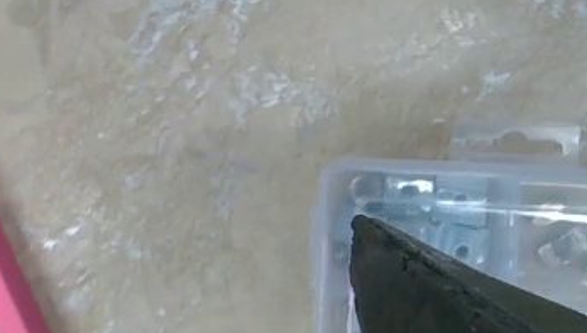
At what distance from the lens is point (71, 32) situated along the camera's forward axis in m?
0.32

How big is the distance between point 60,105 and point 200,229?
0.09m

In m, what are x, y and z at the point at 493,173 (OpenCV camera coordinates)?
(0.076, 0.002, 0.310)

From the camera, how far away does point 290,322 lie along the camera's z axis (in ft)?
1.07

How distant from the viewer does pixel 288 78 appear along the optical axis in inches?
12.51

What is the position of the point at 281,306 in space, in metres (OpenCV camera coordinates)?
(-0.007, 0.060, 0.326)

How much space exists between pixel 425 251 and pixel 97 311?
0.24m

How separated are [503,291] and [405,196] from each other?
204mm

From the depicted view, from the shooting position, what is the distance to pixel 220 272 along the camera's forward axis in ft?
1.07

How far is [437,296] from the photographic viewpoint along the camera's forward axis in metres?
0.11

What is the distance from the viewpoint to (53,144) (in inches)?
12.84

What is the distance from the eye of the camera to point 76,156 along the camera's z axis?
0.33 meters

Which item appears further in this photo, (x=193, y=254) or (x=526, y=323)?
(x=193, y=254)

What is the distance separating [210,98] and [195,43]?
25mm

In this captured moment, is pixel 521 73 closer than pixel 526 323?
No

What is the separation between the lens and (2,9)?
1.057 ft

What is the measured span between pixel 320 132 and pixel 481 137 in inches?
2.48

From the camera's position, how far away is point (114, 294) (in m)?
0.33

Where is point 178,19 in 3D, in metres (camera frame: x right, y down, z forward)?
(-0.051, -0.065, 0.318)

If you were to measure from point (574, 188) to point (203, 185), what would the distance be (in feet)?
0.47

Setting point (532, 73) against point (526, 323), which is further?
point (532, 73)
